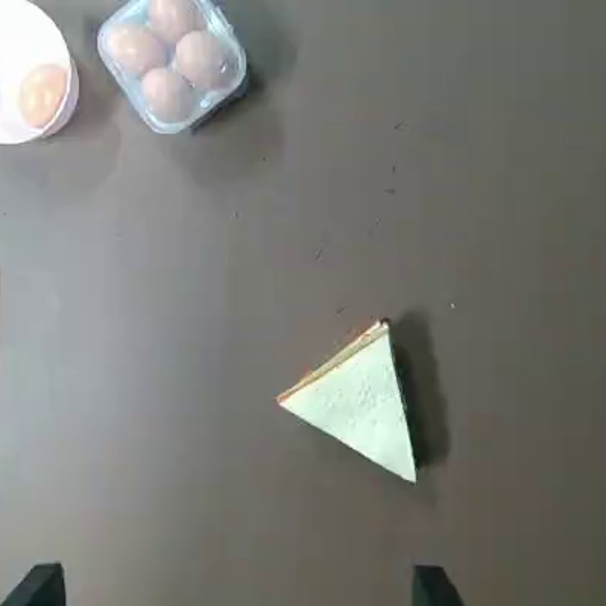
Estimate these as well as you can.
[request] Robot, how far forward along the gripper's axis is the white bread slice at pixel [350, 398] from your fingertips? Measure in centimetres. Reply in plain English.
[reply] The along-axis distance from the fingertips to the white bread slice at pixel [350, 398] works out to 37.1 centimetres.
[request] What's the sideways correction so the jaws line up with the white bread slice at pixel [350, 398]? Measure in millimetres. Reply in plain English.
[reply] The left/right gap between the gripper fingers and the white bread slice at pixel [350, 398] measures 74 millimetres to the right.
